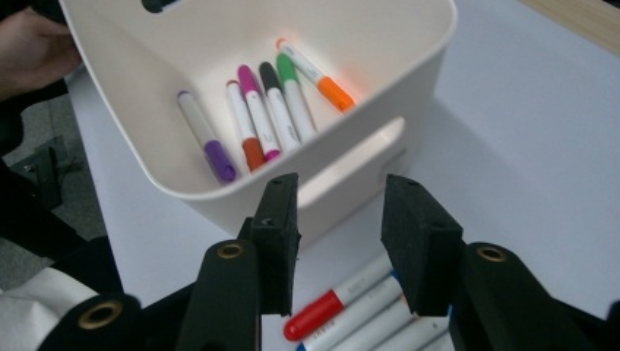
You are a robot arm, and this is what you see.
What's farther from the viewpoint: the point at (x=184, y=173) or the point at (x=300, y=244)?
=> The point at (x=300, y=244) is deeper.
How far back from the lens is the point at (x=341, y=174)? (Unit: millimeters)
=> I'd estimate 192 mm.
In this picture, how far from the camera is the point at (x=461, y=19)? (Unit: millimeters)
=> Looks like 349 mm.
Between the point at (x=532, y=268) and the point at (x=553, y=35), what's closest to the camera?
=> The point at (x=532, y=268), it seems.
Compute the depth of the point at (x=351, y=161) in camera coordinates. (Unit: millimeters)
=> About 284 mm from the camera.
how far between the point at (x=300, y=244) and the point at (x=351, y=161)
(Unit: millimeters)
=> My estimate is 87 mm.
